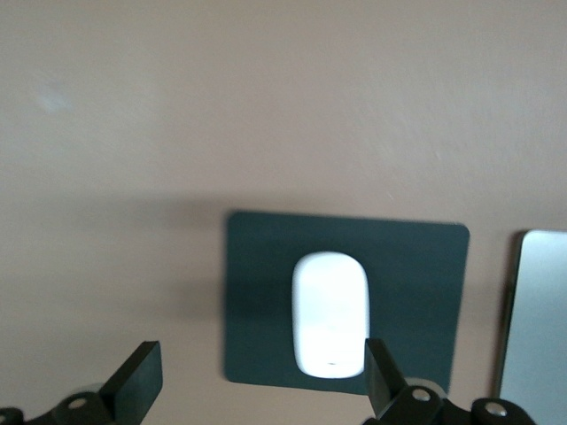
Operator: Hey, how wide's the small white oval mouse?
Robot: 2.5 inches
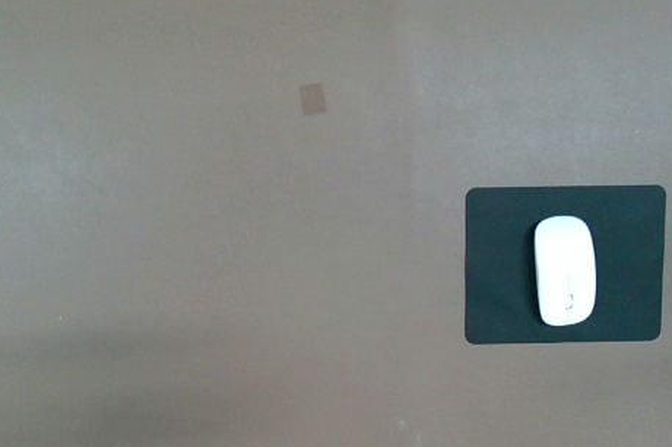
Operator: Hey, how wide's the mouse?
Robot: 2.4 inches
